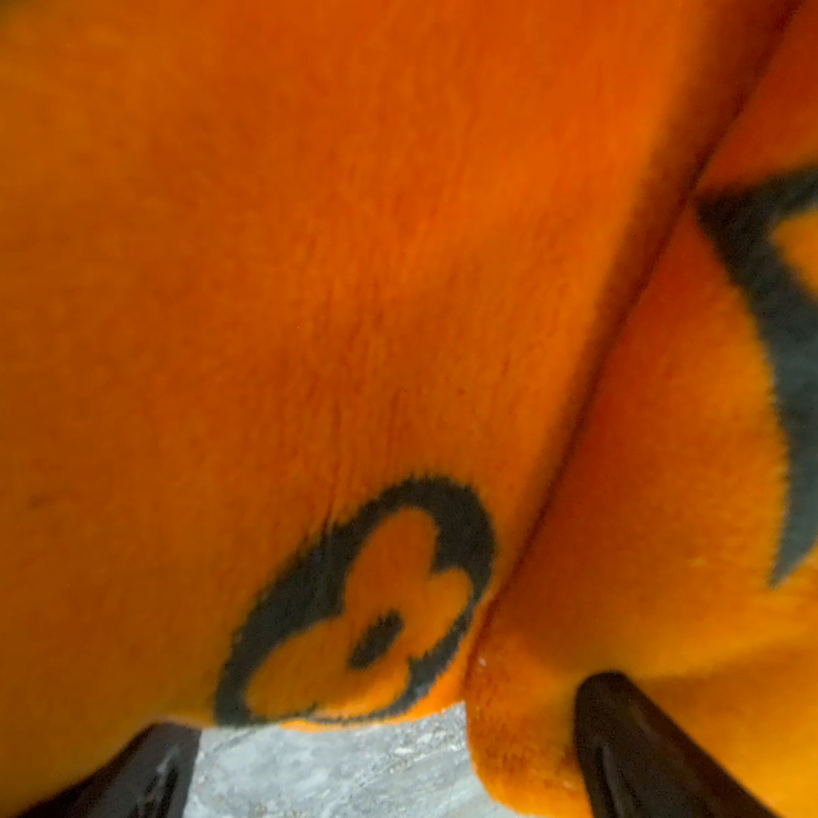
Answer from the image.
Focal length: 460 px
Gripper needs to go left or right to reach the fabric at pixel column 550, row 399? right
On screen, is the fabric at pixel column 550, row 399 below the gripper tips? no
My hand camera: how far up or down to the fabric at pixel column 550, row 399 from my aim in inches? up: 2
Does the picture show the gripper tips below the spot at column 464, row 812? no
